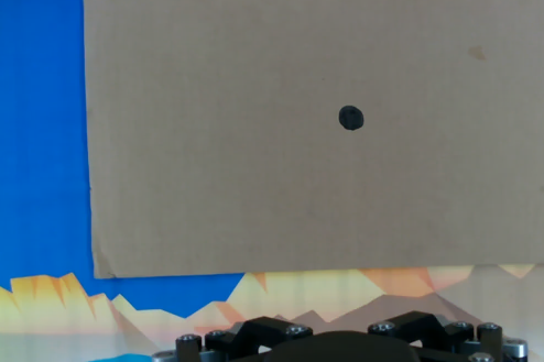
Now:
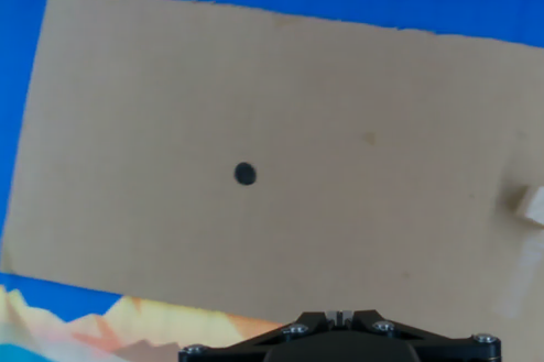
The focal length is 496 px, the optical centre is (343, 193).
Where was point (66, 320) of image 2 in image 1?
[185, 315]
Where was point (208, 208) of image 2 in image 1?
[318, 162]
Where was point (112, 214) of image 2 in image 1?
[214, 189]
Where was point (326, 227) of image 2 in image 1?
[448, 156]
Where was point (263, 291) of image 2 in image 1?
[395, 237]
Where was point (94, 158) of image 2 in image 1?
[181, 134]
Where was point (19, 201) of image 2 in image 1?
[104, 197]
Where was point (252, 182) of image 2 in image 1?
[360, 125]
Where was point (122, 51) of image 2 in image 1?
[188, 10]
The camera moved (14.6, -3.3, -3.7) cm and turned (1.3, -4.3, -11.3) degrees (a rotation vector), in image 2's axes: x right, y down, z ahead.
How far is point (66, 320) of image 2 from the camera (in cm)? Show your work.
Same point in image 1: (185, 315)
Lens distortion: small
Corrected for the turn = (185, 315) rotated by (-1.3, 4.3, 11.3) degrees = (203, 295)
Disparity in x = 203 - 66 = 137 px
Pixels from centre = 203 - 343 = -140 px
Depth = (focal length × move right - pixels from centre × move ahead) / disparity = (496 × 14.6 - (-140) × (-3.7)) / 137 = (7241.6 - 518) / 137 = 6723.6 / 137 = 49.1 cm
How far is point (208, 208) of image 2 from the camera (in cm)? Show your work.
Same point in image 1: (318, 162)
Lens distortion: small
Corrected for the turn = (318, 162) rotated by (-1.3, 4.3, 11.3) degrees = (360, 173)
Disparity in x = 360 - 208 = 152 px
Pixels from centre = 360 - 343 = 17 px
Depth = (focal length × move right - pixels from centre × move ahead) / disparity = (496 × 14.6 - 17 × (-3.7)) / 152 = (7241.6 - (-62.9)) / 152 = 7304.5 / 152 = 48.1 cm
